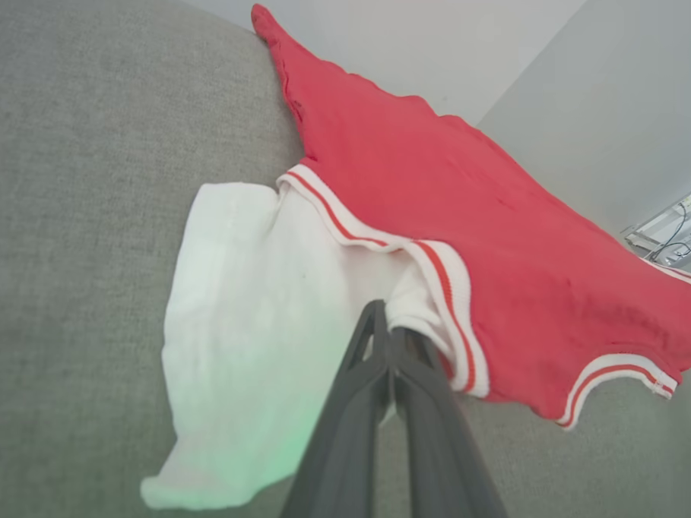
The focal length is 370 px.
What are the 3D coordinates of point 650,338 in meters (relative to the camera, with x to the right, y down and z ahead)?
(0.198, 0.052, 0.220)

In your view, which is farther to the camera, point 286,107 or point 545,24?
point 545,24

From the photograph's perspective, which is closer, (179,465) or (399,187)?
(179,465)

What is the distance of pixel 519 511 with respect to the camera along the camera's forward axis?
0.587 ft

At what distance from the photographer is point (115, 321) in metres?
0.140

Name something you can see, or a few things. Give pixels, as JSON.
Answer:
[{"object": "garment", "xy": [458, 236]}]

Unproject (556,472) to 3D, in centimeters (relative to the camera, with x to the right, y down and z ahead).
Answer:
(12.0, 12.3, 20.1)

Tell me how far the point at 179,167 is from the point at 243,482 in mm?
138

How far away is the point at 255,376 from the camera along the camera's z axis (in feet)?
0.470

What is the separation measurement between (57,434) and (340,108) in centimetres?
23.1

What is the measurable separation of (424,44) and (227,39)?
0.410 m

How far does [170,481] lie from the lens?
0.125m

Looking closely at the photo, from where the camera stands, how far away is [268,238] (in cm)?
17.4

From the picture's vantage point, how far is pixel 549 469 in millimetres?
200

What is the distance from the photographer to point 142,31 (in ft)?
0.774

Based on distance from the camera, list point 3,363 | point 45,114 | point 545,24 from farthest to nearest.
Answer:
1. point 545,24
2. point 45,114
3. point 3,363

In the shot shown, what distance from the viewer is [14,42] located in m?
0.186

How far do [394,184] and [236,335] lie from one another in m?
0.138
